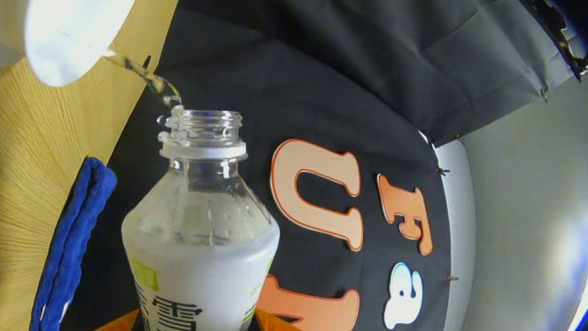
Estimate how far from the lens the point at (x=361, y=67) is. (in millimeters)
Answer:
Approx. 904 millimeters
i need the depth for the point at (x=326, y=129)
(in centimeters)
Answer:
Approx. 75.1 centimeters
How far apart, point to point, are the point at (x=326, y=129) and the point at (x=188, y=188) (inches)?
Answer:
Approx. 27.3 inches
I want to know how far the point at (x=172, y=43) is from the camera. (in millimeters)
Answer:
Approx. 615 millimeters
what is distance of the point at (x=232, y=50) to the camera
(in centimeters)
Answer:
Approx. 69.3 centimeters
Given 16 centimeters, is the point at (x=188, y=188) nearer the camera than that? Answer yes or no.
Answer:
Yes
